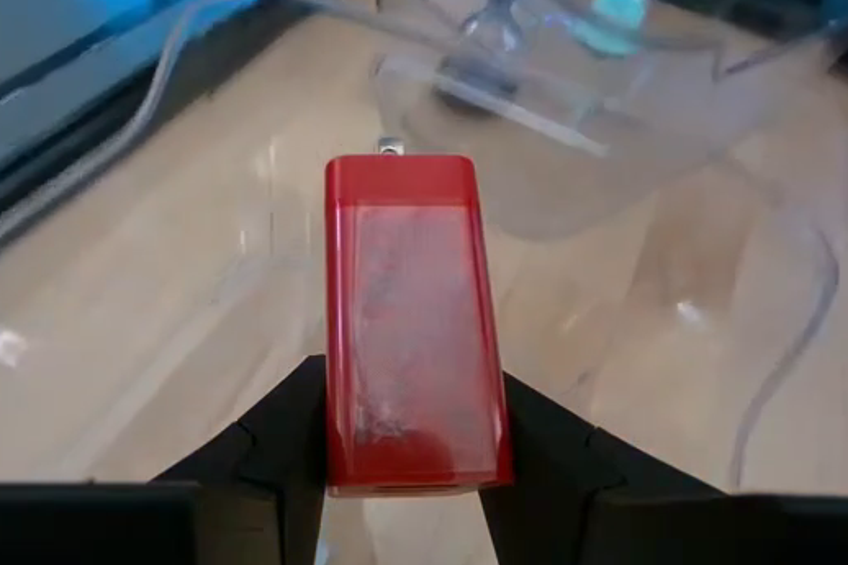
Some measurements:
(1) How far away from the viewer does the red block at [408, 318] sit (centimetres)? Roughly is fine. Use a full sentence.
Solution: The range from the camera to the red block at [408, 318] is 8 centimetres.
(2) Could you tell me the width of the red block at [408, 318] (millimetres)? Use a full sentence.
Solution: The span of the red block at [408, 318] from edge to edge is 26 millimetres.
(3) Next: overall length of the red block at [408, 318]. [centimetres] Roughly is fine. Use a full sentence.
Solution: Lengthwise, the red block at [408, 318] comes in at around 6 centimetres.
